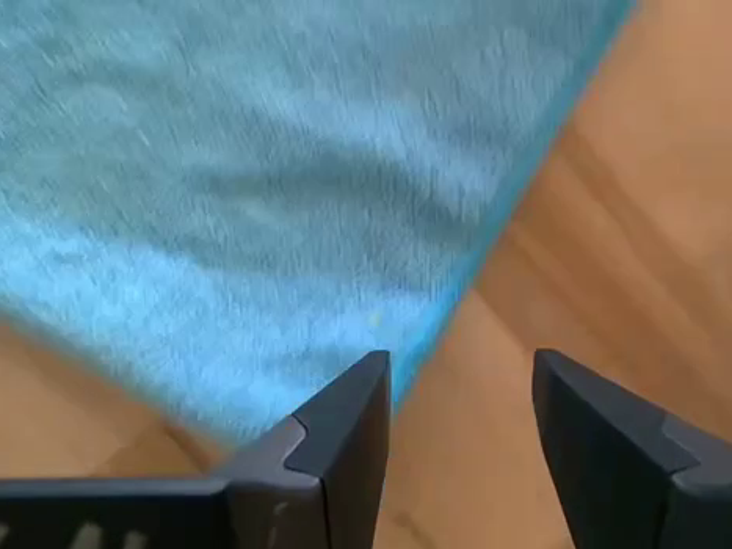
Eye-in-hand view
(1) If I want the fingers aimed exactly at the teal towel near (x=220, y=173), how do I shift them without going forward (cm)? Answer in JSON. Positive means left and up.
Solution: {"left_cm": 6.9, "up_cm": 3.4}
(2) How deep is the teal towel near (x=220, y=173) relative to the fingertips, in the gripper's pointing direction (cm)? Answer in JSON.
Solution: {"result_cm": 5.8}
